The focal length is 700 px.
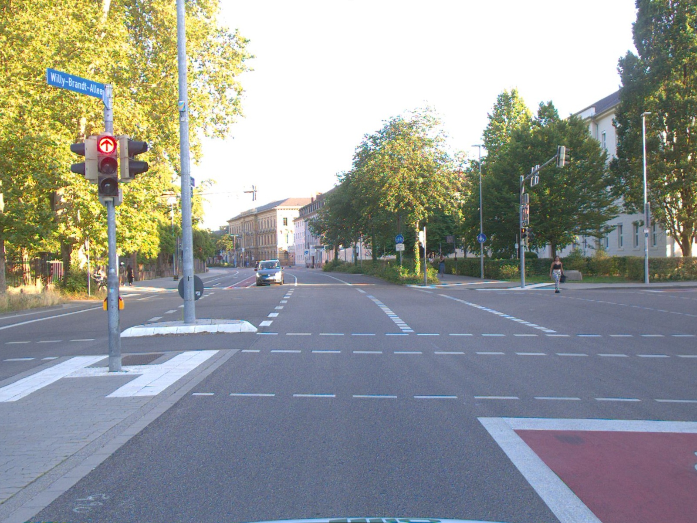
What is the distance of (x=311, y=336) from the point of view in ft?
47.3

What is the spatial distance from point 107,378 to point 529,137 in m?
41.7

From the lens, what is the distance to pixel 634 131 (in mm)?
41856

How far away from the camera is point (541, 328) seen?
16326 millimetres

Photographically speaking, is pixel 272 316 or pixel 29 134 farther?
pixel 29 134

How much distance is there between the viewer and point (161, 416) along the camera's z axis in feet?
22.9

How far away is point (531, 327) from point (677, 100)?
2837 centimetres

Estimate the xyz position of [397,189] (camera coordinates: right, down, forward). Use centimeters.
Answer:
(288, -406, 4158)

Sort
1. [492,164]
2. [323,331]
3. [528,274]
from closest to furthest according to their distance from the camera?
[323,331], [528,274], [492,164]

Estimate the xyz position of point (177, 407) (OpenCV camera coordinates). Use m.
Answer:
(-1.78, 1.46, 7.37)

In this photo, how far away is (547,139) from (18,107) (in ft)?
108

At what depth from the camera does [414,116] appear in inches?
1716

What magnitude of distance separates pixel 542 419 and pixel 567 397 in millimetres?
1313

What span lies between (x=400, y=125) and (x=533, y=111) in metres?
16.8

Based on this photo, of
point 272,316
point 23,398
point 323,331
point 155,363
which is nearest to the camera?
point 23,398

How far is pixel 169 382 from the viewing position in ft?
29.0

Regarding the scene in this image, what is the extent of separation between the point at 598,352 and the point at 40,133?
23108mm

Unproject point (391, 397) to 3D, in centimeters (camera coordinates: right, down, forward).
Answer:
(49, 145, 790)

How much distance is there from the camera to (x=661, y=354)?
12.0 m

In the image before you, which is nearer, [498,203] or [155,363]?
[155,363]

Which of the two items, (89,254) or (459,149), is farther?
(459,149)

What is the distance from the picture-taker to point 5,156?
29798 mm

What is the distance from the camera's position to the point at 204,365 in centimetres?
1028
